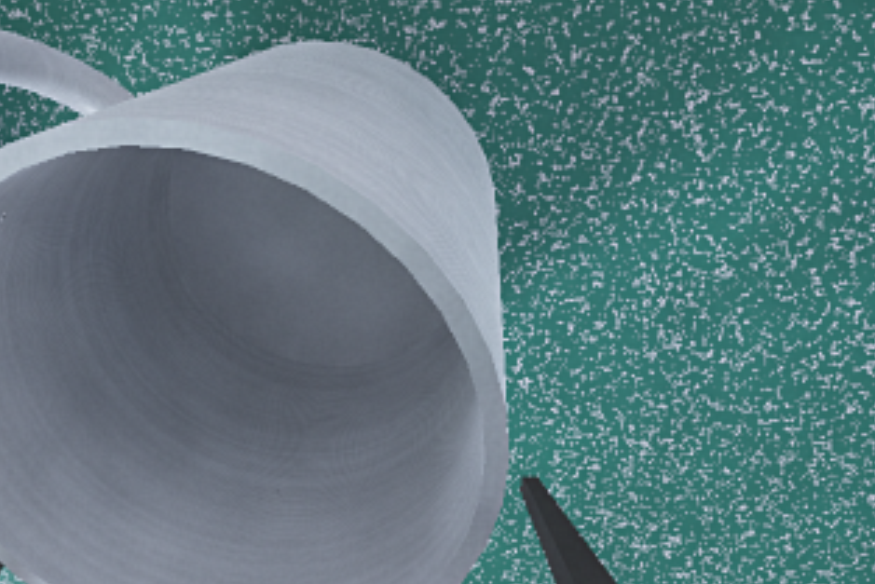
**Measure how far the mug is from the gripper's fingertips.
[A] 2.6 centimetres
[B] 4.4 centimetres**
B

